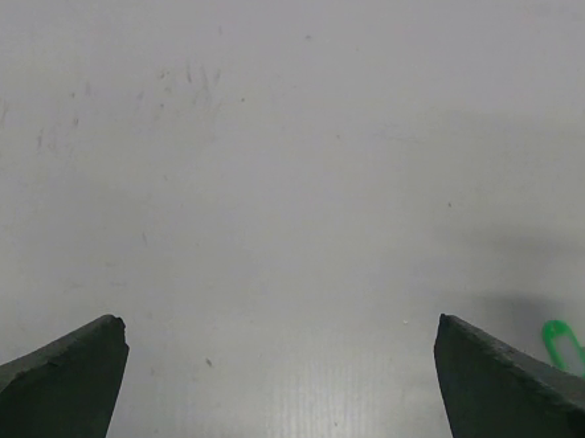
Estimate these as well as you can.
Measured from the camera, the surface at (579, 262) is 396 mm away.
Seen from the camera, of the surface at (523, 303) and the surface at (11, 357) the further one is the surface at (523, 303).
A string stretched from the surface at (130, 134) to the surface at (54, 159) would measure 52 mm.
